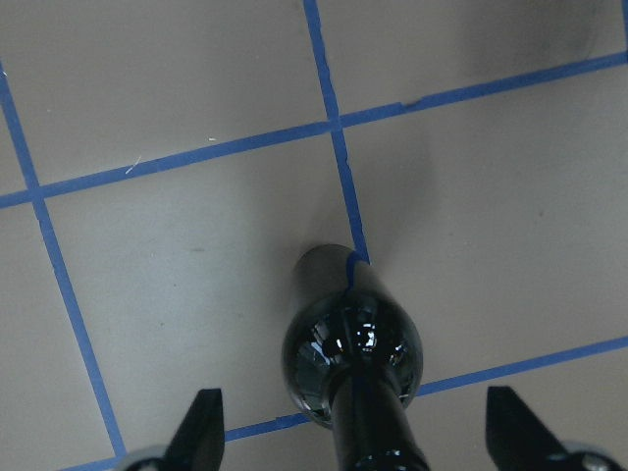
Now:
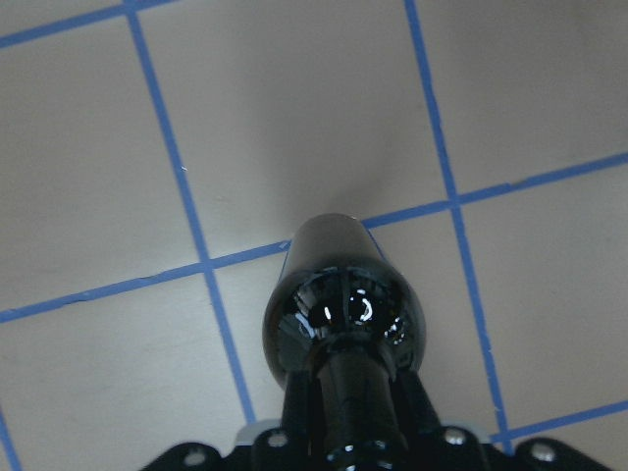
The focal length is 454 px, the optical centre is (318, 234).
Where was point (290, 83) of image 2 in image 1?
out of view
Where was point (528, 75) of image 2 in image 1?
out of view
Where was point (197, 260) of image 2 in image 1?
[24, 187]
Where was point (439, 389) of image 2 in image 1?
hidden
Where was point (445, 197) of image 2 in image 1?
[325, 118]
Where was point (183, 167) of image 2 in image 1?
[3, 71]
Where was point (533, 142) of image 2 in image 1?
[428, 55]
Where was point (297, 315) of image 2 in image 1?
moved
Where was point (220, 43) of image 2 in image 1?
out of view
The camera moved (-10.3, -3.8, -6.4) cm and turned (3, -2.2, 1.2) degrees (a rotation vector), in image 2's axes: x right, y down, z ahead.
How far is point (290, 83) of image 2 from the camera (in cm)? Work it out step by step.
Match in image 1: out of view, so can't triangulate
Depth: about 41.2 cm
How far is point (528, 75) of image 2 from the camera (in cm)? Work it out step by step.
Match in image 1: out of view, so can't triangulate
Depth: about 41.4 cm
